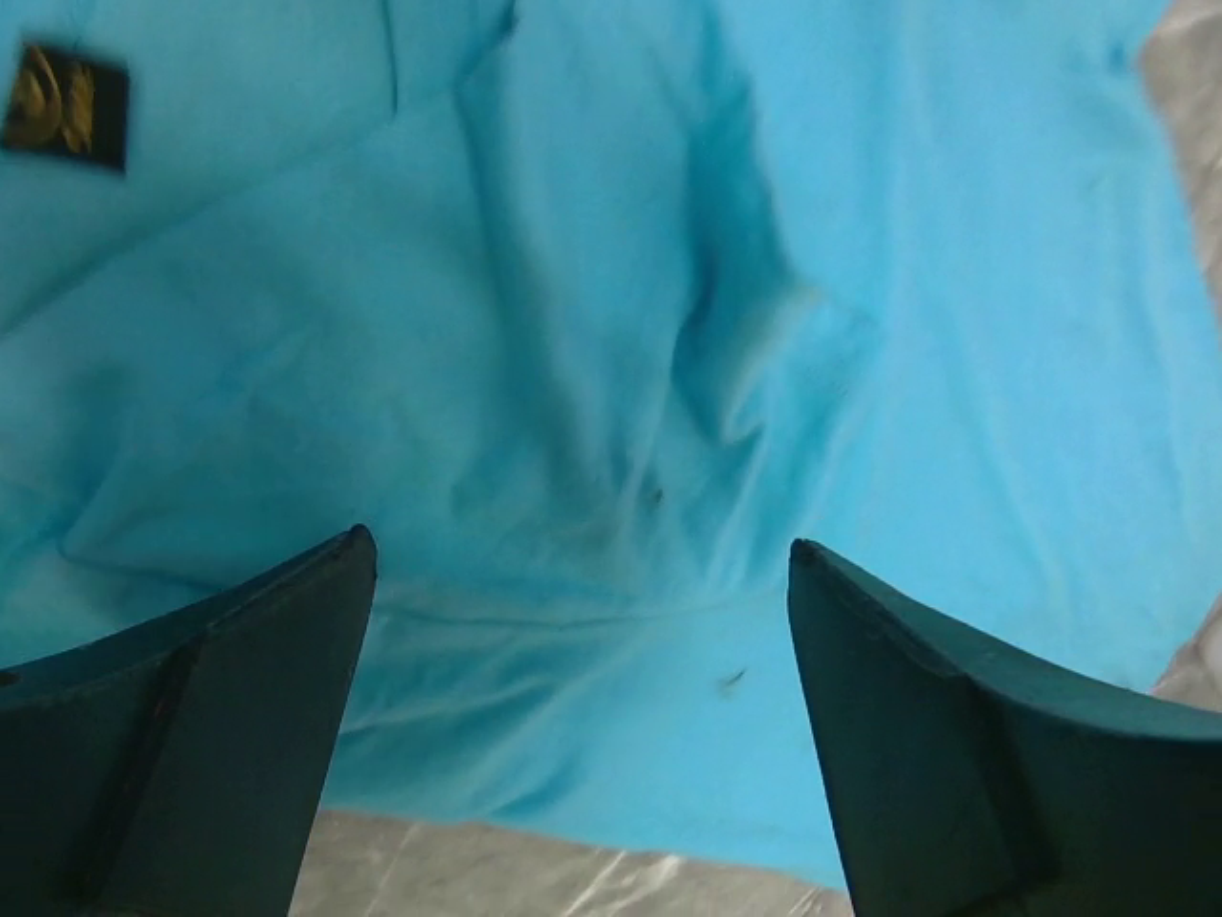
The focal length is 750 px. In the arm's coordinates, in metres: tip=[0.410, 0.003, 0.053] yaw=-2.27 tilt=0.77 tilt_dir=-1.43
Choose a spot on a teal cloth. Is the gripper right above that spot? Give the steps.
Teal cloth: at (604, 300)
Spot straight below the gripper: (497, 491)
Offset right in the picture ≈ 0.028 m
Offset up in the picture ≈ 0.044 m
Picture right, in the arm's axes = (cos(yaw), sin(yaw)) = (cos(-2.27), sin(-2.27)) = (-0.644, -0.765)
Picture up, in the arm's axes = (-sin(yaw), cos(yaw)) = (0.765, -0.644)
Move = offset right × picture right + offset up × picture up = 0.028 × (-0.644, -0.765) + 0.044 × (0.765, -0.644) = (0.016, -0.050) m
Goal = tip + move = (0.410, 0.003) + (0.016, -0.050) = (0.426, -0.047) m
Distance to move = √(0.016² + (-0.050)²) = 0.052 m
Lined up (within 0.02 m)? 0.052 ≥ 0.02, so no
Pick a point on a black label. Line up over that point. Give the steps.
Black label: at (69, 96)
Spot straight below the gripper: (497, 491)
Offset right in the picture ≈ -0.071 m
Offset up in the picture ≈ 0.081 m
Picture right, in the arm's axes = (cos(yaw), sin(yaw)) = (cos(-2.27), sin(-2.27)) = (-0.644, -0.765)
Picture up, in the arm's axes = (-sin(yaw), cos(yaw)) = (0.765, -0.644)
Move = offset right × picture right + offset up × picture up = -0.071 × (-0.644, -0.765) + 0.081 × (0.765, -0.644) = (0.108, 0.002) m
Goal = tip + move = (0.410, 0.003) + (0.108, 0.002) = (0.518, 0.005) m
Distance to move = √(0.108² + 0.002²) = 0.108 m
Already lined up (within 0.02 m)? 0.108 ≥ 0.02, so no
